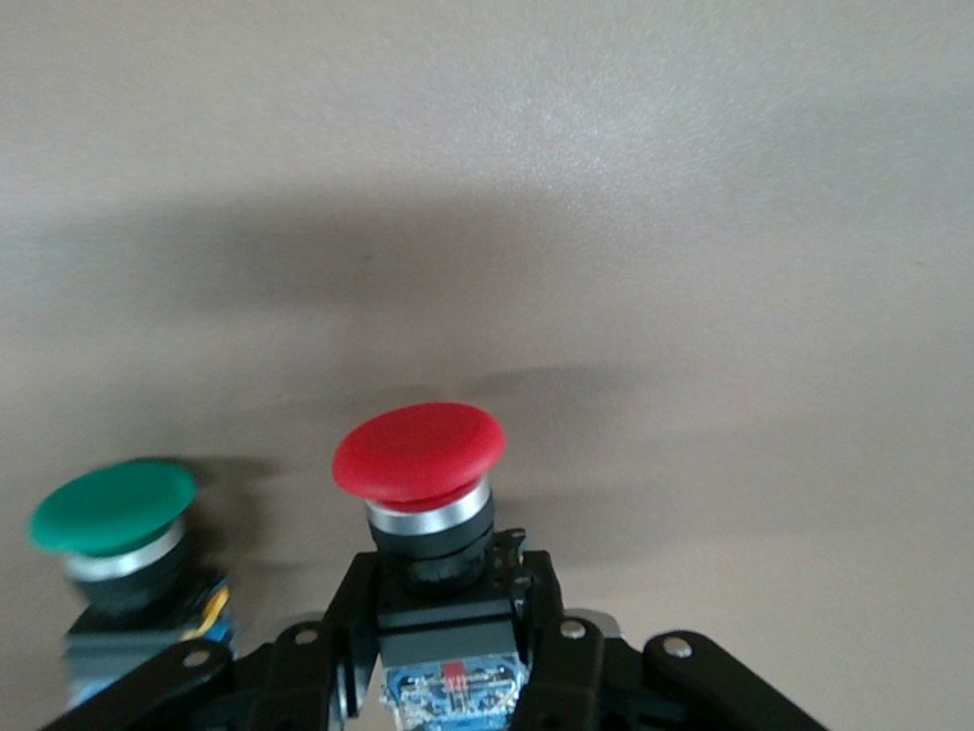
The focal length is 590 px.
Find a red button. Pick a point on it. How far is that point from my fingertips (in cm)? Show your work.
Where the fingertips would meet: at (451, 582), depth ≈ 16.4 cm
Red button: at (417, 457), depth ≈ 13.0 cm
Forward = object depth - fingertip depth = 13.0 - 16.4 = -3.4 cm
Right of the fingertips ≈ -0.5 cm
Down from the fingertips ≈ -4.0 cm
Straight-line distance = √(forward² + right² + down²) = √((-3.4)² + (-0.5)² + (-4.0)²) = 5.3 cm
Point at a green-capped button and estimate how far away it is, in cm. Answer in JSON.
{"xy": [116, 509], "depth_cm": 16.0}
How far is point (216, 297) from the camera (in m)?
0.166
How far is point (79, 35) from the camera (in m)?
0.146
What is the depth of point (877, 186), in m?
0.162
